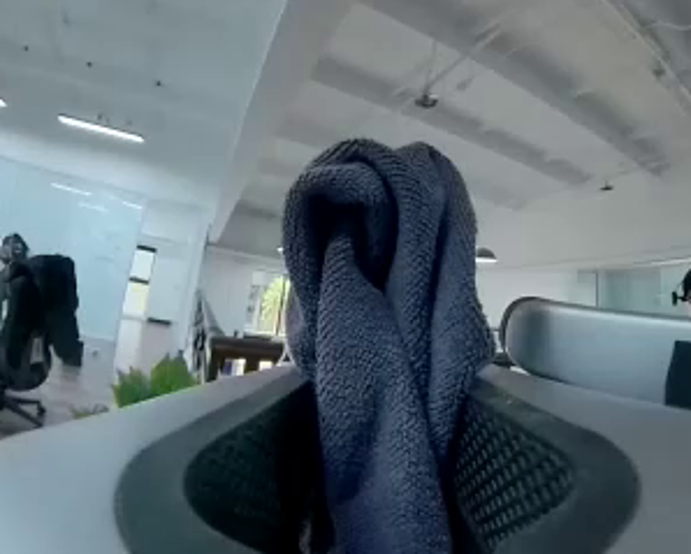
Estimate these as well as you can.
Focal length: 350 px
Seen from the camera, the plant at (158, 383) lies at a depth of 0.62 m.
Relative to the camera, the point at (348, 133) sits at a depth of 4.69 m.
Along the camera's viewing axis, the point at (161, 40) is 3.01 m out.
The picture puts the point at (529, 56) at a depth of 2.52 m.
